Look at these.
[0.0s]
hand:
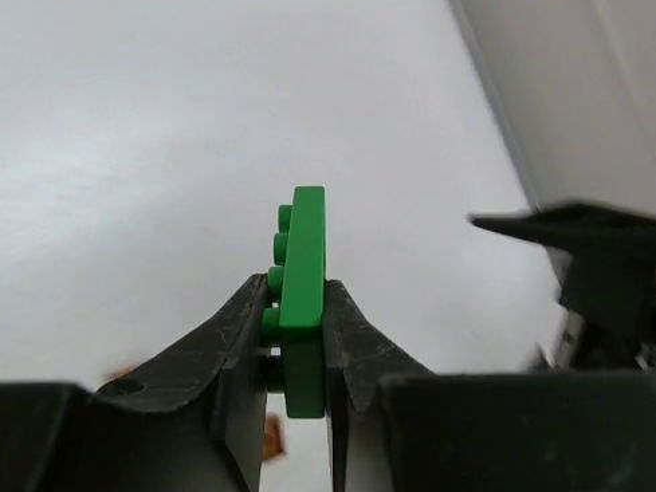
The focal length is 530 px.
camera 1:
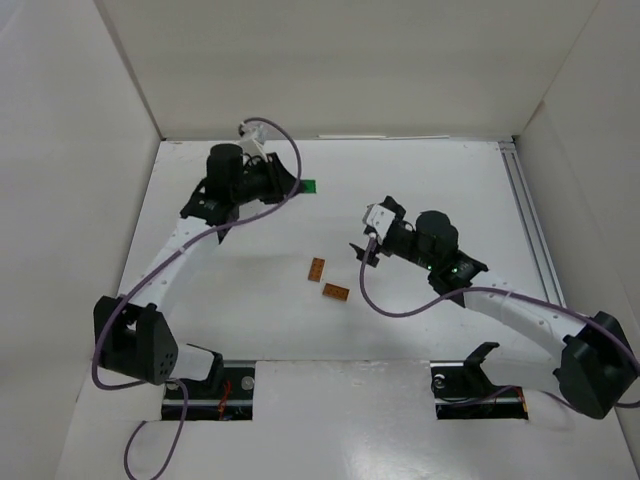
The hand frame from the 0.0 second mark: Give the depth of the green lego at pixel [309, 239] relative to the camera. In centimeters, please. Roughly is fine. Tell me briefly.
The green lego at pixel [309, 239] sits about 14 cm away.

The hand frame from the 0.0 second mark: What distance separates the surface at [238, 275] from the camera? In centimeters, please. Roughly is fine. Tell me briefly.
42 cm, roughly.

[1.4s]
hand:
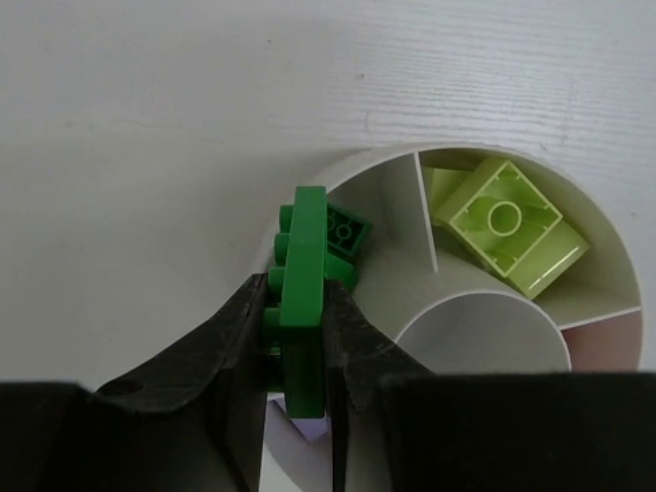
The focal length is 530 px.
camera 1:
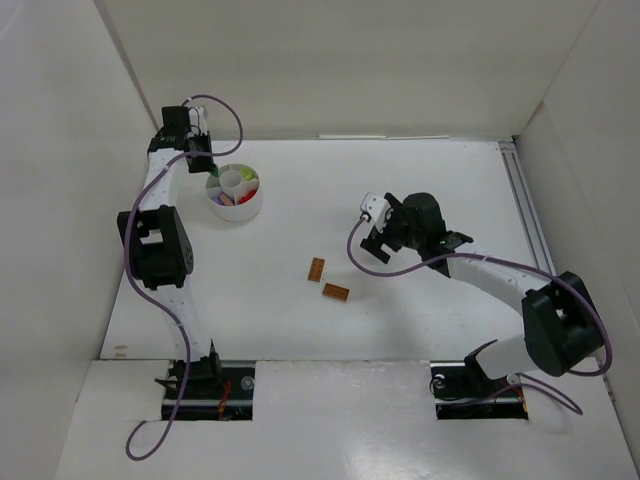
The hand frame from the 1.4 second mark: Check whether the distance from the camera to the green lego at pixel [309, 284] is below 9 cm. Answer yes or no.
No.

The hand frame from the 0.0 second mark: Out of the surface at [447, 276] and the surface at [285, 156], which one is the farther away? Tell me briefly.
The surface at [447, 276] sits farther back.

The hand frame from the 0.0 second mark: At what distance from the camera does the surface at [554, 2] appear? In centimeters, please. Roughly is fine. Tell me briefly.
It's about 70 cm away.

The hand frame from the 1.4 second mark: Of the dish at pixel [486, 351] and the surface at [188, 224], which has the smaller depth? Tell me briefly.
The closer one is the dish at pixel [486, 351].

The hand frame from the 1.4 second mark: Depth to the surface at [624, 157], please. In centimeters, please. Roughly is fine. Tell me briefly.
That's 28 cm.

